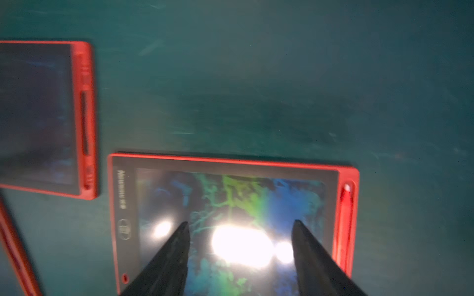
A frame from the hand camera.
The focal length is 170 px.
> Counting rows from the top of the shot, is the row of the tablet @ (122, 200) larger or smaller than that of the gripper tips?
smaller
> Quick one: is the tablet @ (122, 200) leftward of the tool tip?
yes
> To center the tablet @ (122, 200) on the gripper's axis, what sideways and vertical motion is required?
11.7 cm to the left, 3.9 cm down
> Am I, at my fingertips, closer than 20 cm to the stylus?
yes
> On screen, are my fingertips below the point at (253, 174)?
yes
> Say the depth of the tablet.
approx. 16.8 cm
